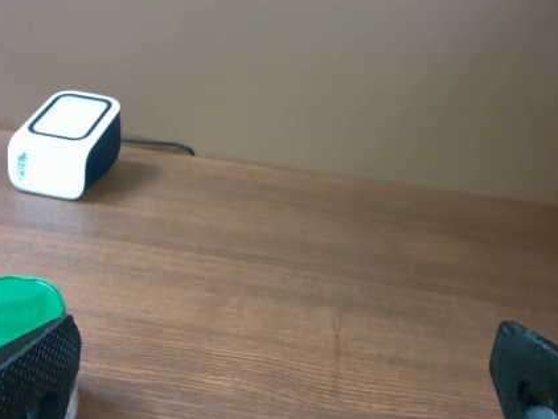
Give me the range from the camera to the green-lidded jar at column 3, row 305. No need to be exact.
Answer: 0.22m.
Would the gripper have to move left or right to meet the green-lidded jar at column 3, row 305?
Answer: Left.
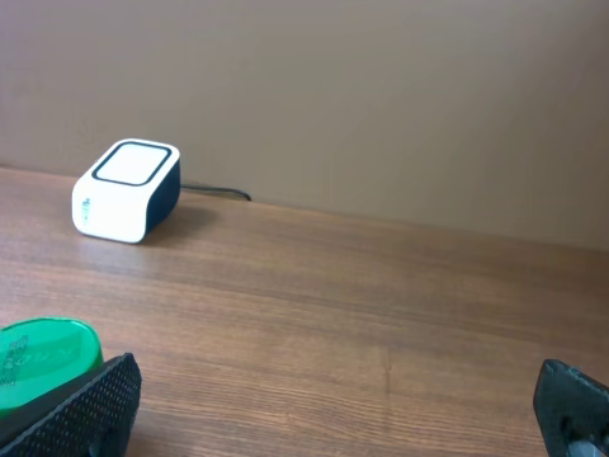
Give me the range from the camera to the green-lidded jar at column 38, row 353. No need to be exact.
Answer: 0.21m.
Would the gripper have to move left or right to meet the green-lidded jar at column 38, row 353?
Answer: Left.
